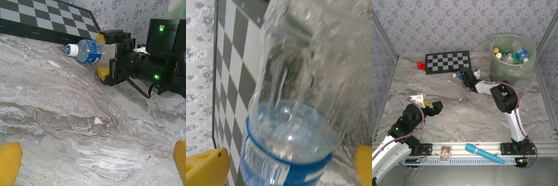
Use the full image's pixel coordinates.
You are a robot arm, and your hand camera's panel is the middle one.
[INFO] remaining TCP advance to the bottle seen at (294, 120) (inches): 0.2
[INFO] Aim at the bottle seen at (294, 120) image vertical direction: up
